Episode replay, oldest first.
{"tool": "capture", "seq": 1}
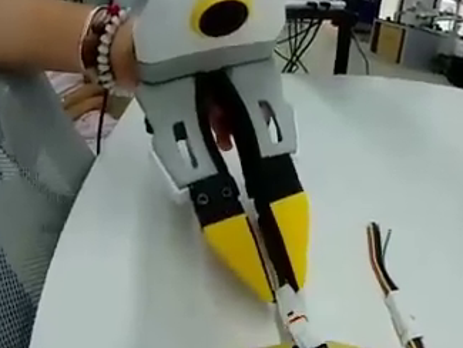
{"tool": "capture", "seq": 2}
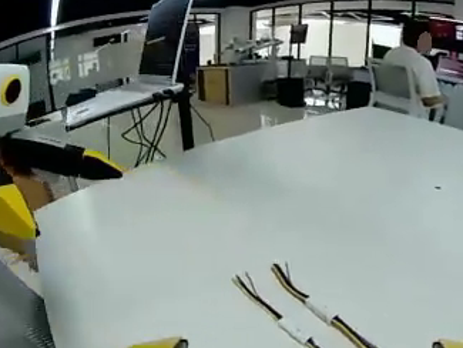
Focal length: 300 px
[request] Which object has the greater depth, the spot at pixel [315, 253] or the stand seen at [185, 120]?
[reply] the stand seen at [185, 120]
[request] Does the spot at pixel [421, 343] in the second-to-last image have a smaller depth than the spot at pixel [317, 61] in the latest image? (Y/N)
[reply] Y
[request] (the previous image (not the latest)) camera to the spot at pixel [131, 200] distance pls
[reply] 25.3cm
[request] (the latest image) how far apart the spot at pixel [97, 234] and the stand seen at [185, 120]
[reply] 51.7cm
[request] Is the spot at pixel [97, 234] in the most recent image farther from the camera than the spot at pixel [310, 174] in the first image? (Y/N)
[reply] Y
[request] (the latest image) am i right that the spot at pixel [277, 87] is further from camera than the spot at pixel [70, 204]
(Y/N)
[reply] Y
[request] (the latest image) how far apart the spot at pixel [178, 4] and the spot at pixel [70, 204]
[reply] 49.5cm
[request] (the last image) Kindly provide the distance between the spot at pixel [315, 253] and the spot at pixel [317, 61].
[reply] 603.6cm
